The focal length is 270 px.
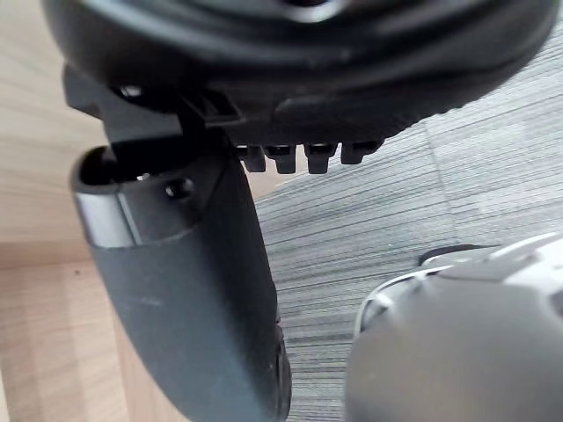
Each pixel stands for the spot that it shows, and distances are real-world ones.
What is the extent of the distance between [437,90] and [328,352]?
0.67m

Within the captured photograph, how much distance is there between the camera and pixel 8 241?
37.7cm

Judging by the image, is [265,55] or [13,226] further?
[13,226]

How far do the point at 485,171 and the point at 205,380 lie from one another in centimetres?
59.6

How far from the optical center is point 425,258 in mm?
534

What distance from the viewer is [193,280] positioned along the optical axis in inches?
2.03

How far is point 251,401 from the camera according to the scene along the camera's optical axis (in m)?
0.07

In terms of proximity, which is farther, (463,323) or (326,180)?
(326,180)

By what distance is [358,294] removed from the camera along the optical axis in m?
0.59

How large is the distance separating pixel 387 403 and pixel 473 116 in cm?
53.7

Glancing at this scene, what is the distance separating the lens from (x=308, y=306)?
638mm

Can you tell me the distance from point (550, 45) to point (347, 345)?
704 millimetres

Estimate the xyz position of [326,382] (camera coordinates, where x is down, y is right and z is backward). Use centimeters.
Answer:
(39.7, 9.2, -62.0)

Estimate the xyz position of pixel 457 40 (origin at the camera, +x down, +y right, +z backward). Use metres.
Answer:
(-0.029, 0.029, -0.045)

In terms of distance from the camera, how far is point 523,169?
18.61 inches

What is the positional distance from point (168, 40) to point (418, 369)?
8.66 inches

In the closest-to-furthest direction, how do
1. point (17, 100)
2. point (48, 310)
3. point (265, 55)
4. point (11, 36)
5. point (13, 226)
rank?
point (265, 55), point (11, 36), point (17, 100), point (13, 226), point (48, 310)

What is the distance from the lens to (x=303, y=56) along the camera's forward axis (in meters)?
0.04

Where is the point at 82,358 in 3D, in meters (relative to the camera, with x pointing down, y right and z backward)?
(0.275, -0.389, -0.496)

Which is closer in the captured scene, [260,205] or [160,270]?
[160,270]

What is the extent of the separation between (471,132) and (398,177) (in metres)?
0.15

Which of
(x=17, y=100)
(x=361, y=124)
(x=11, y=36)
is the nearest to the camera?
(x=361, y=124)

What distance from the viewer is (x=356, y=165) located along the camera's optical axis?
592 millimetres
